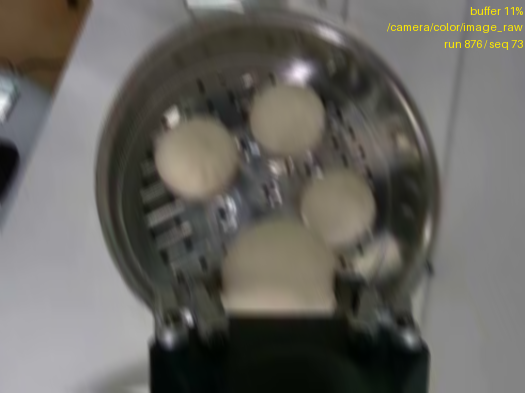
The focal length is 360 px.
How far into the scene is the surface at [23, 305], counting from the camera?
Approximately 42.5 centimeters.
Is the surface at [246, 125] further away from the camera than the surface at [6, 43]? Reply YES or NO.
NO.
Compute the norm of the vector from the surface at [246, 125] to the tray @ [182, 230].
Approximately 12.5 centimeters.
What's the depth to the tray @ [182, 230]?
Approximately 33.3 centimeters.
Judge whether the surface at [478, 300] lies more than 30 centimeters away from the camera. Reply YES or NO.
YES.
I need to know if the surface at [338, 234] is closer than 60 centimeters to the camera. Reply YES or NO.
YES.
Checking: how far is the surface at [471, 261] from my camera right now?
Approximately 57.0 centimeters.
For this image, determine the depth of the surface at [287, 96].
Approximately 34.1 centimeters.
